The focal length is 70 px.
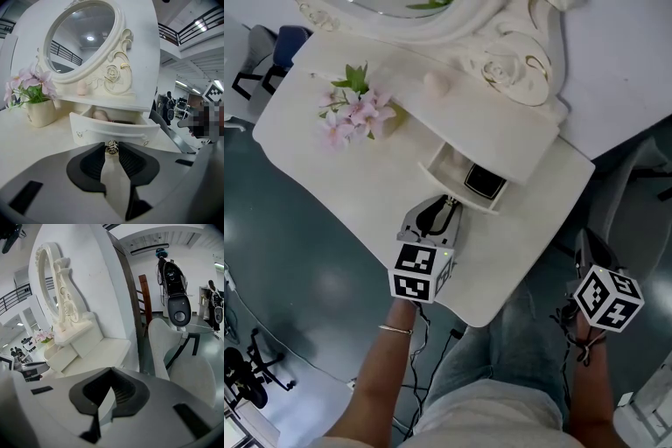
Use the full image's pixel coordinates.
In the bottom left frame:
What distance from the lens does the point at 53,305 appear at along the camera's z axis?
1.588ft

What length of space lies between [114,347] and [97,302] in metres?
0.18

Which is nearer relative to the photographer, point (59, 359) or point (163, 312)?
point (59, 359)

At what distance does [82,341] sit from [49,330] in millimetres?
354

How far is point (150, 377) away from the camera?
68mm

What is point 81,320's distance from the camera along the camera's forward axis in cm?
26.5

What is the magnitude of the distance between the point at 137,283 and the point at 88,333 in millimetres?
2722

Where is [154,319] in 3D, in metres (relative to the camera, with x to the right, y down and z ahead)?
(0.191, -0.074, 0.268)

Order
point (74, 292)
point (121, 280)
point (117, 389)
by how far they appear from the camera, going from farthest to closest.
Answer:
point (74, 292), point (121, 280), point (117, 389)

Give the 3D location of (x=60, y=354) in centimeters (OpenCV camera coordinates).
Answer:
(-16.3, 5.9, 17.3)

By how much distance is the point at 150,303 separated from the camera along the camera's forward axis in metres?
1.30

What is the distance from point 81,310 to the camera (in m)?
0.24

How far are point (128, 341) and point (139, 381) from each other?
181mm

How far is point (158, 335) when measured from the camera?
0.806 feet

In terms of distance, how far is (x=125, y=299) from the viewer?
0.22 metres

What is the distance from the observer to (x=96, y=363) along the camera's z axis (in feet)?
0.63

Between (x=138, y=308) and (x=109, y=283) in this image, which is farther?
(x=138, y=308)

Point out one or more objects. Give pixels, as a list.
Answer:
- pale chair (183,368)
